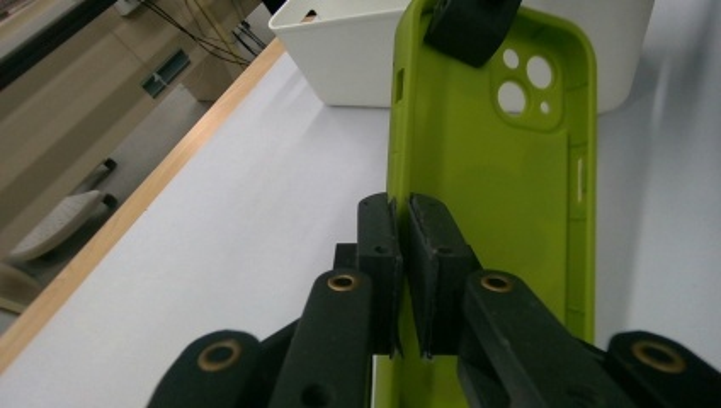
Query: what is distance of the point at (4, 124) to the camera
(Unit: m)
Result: 1.07 m.
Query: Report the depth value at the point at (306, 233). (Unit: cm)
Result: 29 cm.
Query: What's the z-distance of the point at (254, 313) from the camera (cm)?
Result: 26 cm.
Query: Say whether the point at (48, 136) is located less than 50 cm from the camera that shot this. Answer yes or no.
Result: No.
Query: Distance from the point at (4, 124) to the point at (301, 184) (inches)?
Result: 49 in.
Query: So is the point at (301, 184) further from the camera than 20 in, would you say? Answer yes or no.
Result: No.
